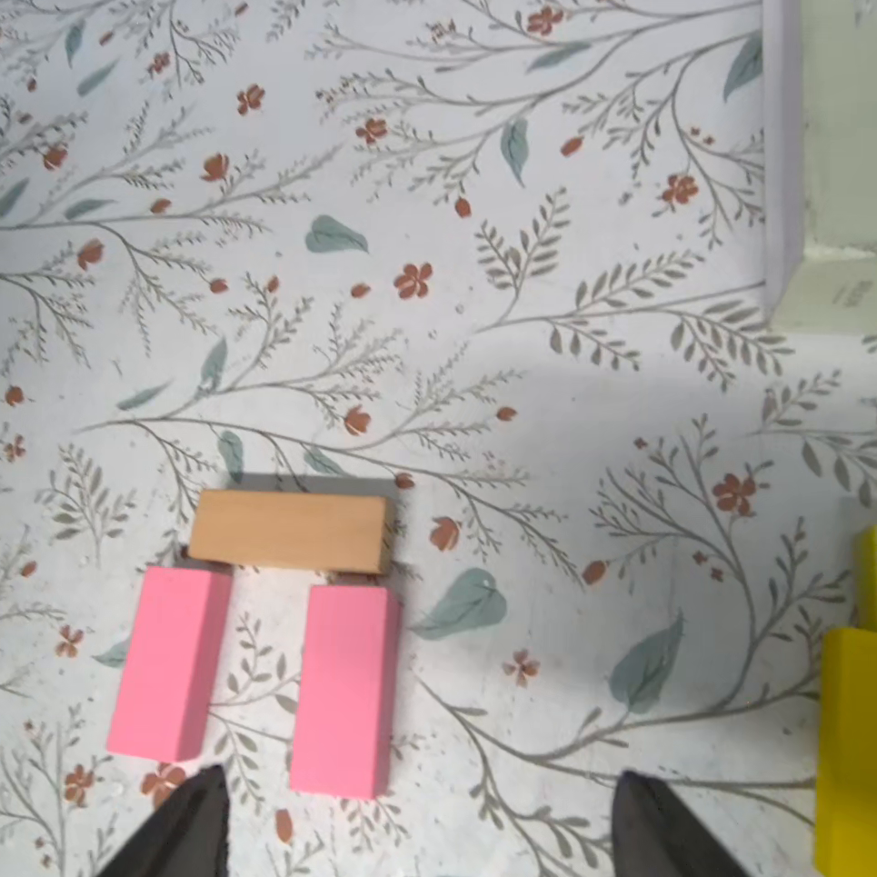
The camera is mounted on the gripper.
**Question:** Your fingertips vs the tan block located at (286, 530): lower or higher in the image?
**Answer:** The fingertips are lower in the image.

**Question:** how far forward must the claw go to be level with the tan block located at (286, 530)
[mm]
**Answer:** Around 123 millimetres forward.

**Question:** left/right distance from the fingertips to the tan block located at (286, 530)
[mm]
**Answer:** 52 millimetres to the left, approximately.

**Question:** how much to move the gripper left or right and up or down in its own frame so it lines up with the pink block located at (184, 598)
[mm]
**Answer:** Move 89 millimetres to the left and 52 millimetres down.

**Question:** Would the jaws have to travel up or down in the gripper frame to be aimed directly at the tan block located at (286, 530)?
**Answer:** In gripper coordinates, pointing straight at the tan block located at (286, 530) requires the gripper to move down.

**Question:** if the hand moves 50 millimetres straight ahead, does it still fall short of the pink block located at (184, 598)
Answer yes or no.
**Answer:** yes

